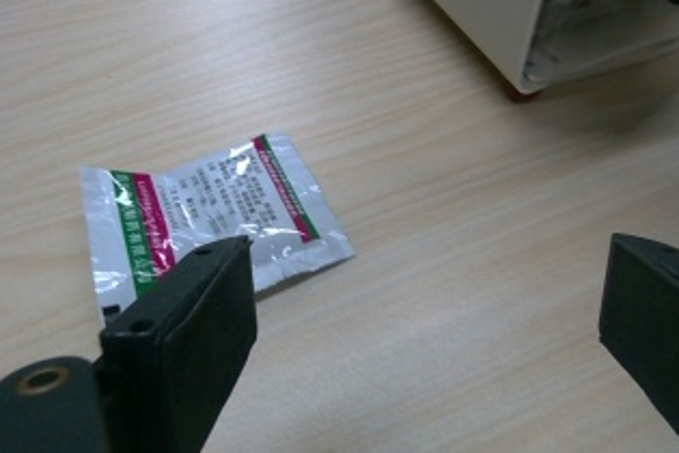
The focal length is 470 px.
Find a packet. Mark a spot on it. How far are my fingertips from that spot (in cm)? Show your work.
Where the fingertips would meet: at (432, 257), depth ≈ 11.4 cm
Packet: at (244, 193), depth ≈ 17.7 cm
Forward = object depth - fingertip depth = 17.7 - 11.4 = 6.3 cm
Right of the fingertips ≈ -6.6 cm
Down from the fingertips ≈ -2.0 cm
Distance = sqrt(forward^2 + right^2 + down^2) = sqrt(6.3^2 + (-6.6)^2 + (-2.0)^2) = 9.3 cm
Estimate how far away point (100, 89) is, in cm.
22.2
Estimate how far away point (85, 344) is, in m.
0.154
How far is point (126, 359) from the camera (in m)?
0.063
